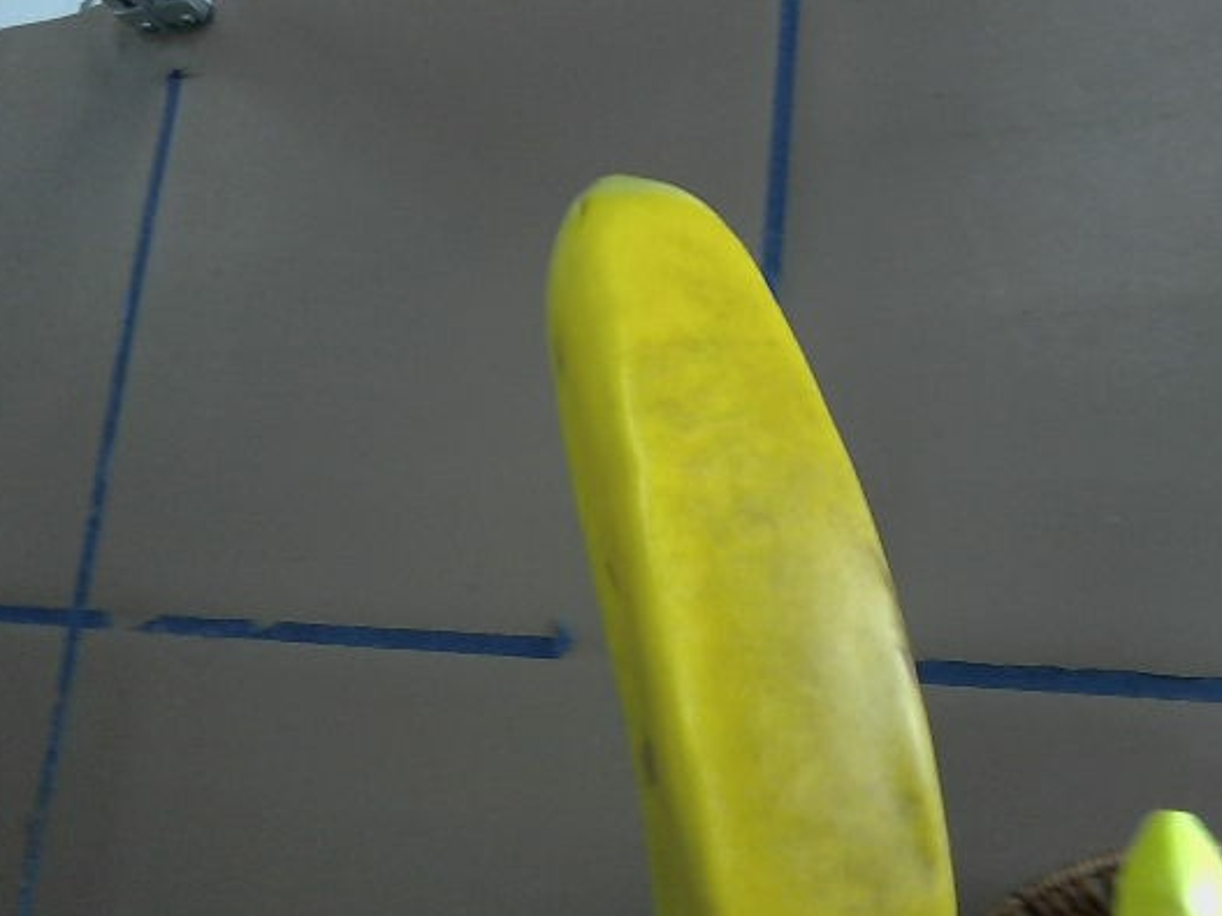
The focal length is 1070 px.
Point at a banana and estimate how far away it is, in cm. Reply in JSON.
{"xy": [803, 880], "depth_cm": 12.8}
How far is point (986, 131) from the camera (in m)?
0.491
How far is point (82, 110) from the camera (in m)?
0.700
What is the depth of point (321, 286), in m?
0.599
